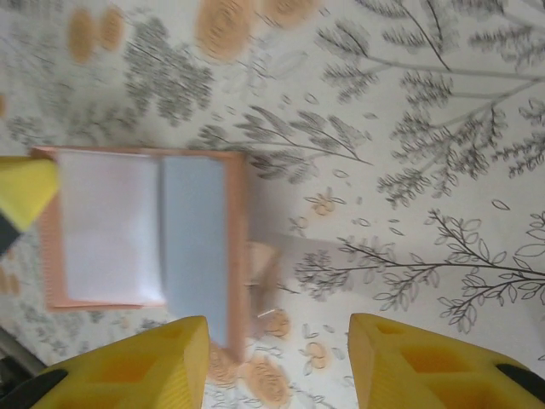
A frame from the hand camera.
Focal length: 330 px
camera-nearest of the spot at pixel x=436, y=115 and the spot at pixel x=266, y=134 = spot at pixel x=436, y=115
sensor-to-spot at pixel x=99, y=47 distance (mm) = 240
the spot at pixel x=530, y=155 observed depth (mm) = 110
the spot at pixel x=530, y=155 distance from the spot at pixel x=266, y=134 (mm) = 108
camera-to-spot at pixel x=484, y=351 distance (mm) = 68
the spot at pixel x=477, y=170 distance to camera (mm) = 119
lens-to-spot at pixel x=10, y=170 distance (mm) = 168
